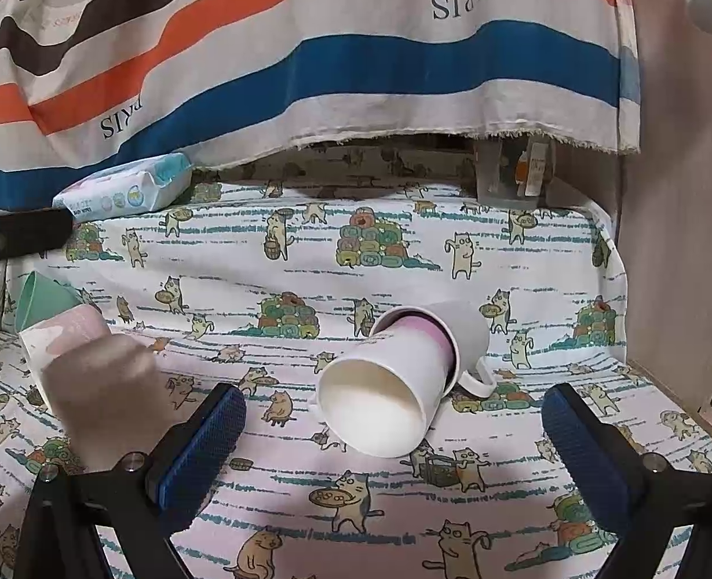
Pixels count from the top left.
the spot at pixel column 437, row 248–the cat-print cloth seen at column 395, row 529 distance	28.0 centimetres
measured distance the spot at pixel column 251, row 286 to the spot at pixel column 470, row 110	31.2 centimetres
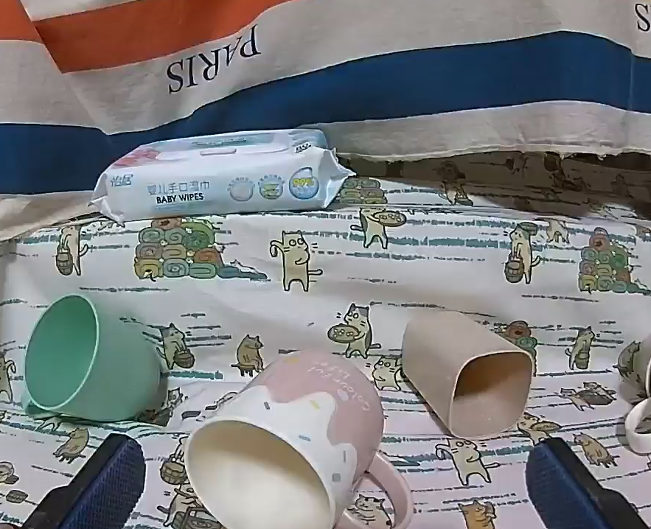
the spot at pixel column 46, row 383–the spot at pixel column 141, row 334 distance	9.5 centimetres
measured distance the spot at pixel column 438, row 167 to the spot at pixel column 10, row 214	46.3 centimetres
